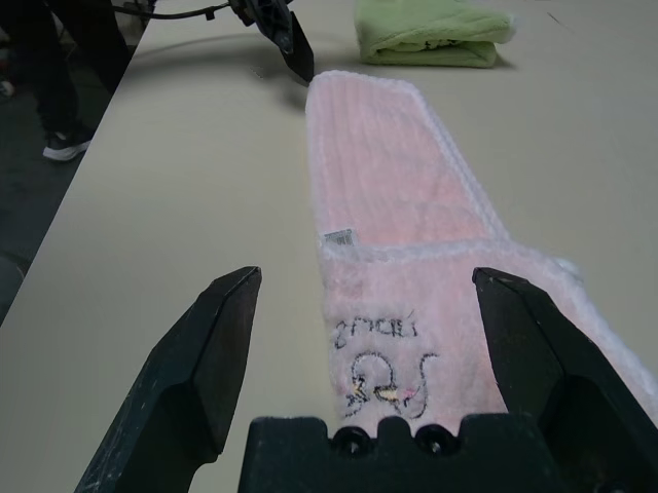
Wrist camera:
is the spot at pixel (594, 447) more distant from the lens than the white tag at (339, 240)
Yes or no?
No
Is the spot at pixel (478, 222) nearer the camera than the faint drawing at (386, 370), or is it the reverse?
faint drawing at (386, 370)
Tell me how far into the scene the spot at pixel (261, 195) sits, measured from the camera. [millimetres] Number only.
279
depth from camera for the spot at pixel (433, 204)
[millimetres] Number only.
268
